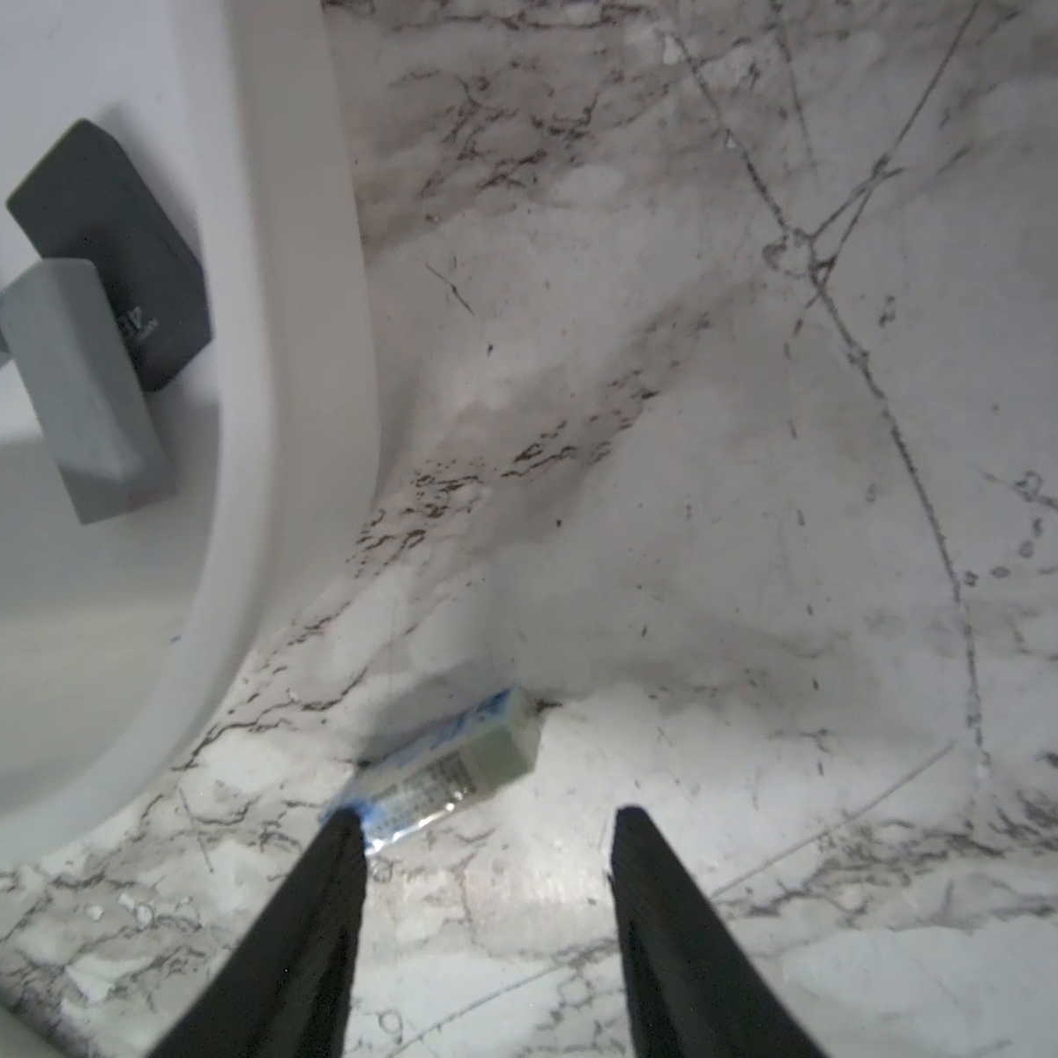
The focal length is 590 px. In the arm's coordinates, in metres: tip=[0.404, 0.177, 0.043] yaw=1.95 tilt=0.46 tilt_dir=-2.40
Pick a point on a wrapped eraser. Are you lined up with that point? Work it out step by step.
Wrapped eraser: pixel (456, 756)
Spot straight below the gripper: (521, 767)
Gap right in the image ≈ -0.009 m
Gap up in the image ≈ 0.009 m
Image right, in the arm's axes = (cos(yaw), sin(yaw)) = (cos(1.95), sin(1.95)) = (-0.370, 0.929)
Image up, in the arm's axes = (-sin(yaw), cos(yaw)) = (-0.929, -0.370)
Move = gap right · image right + gap up · image up = -0.009 · (-0.370, 0.929) + 0.009 · (-0.929, -0.370) = (-0.005, -0.012) m
New position = tip + move = (0.404, 0.177) + (-0.005, -0.012) = (0.399, 0.165) m
Distance to move = √((-0.005)² + (-0.012)²) = 0.013 m
Lined up (within 0.02 m)? 0.013 < 0.02, so yes
